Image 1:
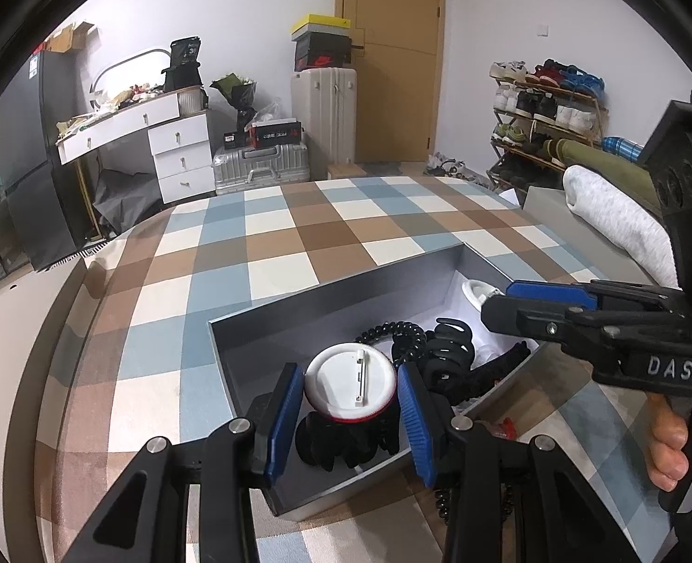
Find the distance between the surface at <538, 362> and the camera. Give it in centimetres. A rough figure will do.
The depth is 19 centimeters.
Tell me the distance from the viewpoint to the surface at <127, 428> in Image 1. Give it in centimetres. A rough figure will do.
Somewhere near 13 centimeters.
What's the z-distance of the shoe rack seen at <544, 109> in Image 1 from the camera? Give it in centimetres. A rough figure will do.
It's roughly 93 centimeters from the lens.
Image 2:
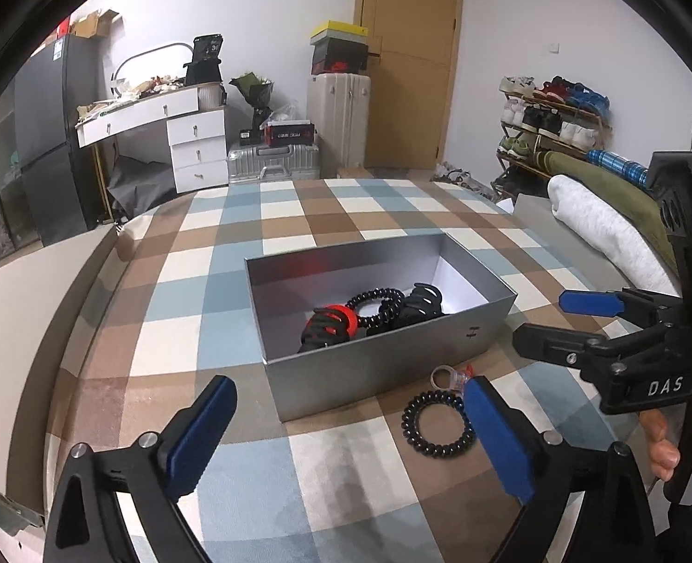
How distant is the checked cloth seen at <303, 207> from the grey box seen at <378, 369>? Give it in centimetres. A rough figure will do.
~33 centimeters
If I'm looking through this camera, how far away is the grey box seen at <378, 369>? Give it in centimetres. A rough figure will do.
16 centimeters, roughly.
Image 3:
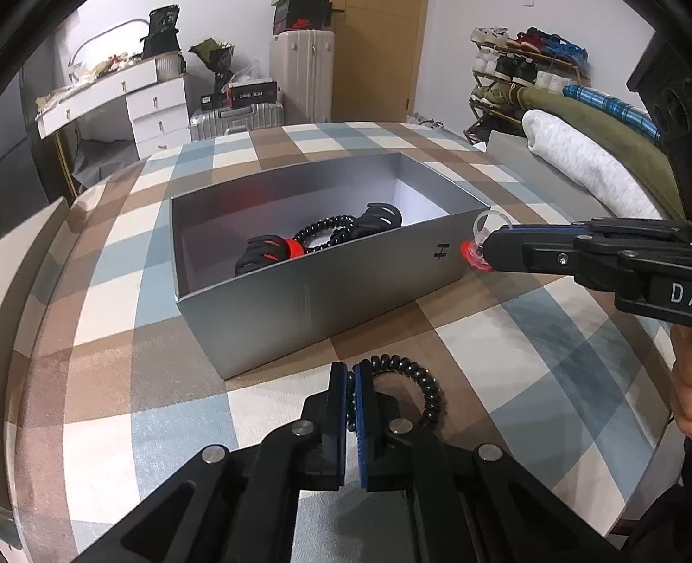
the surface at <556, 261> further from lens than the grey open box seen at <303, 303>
No
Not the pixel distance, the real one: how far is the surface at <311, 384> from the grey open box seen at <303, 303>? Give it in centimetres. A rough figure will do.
4 centimeters or so.
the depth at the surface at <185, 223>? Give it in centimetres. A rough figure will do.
The depth is 16 centimeters.
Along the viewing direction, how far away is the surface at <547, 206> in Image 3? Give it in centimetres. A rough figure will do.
Looks like 34 centimeters.
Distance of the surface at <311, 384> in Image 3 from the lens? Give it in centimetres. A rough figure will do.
14 centimeters.
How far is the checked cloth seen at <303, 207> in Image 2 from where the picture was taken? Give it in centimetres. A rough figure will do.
It's roughly 43 centimeters from the lens.
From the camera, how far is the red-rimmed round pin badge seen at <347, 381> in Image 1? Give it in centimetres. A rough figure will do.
12 centimeters or so.
